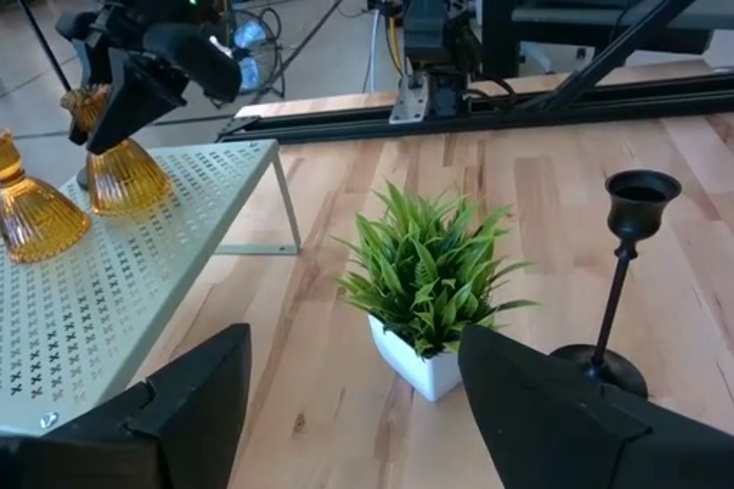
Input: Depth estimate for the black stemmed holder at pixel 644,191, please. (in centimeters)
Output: 23.8 cm.
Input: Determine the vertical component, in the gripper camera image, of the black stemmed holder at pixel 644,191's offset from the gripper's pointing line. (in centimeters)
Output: Up: 0.9 cm.
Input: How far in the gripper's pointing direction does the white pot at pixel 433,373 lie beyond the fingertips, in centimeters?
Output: 17.6 cm.
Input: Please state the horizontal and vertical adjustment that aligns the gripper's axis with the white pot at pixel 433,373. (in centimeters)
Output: Right: 7.0 cm; down: 12.4 cm.
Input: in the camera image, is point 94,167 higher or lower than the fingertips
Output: Higher.
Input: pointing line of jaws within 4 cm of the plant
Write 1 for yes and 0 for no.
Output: 0
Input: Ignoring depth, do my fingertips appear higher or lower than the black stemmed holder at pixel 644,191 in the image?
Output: Lower.
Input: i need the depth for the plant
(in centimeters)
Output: 27.5 cm.
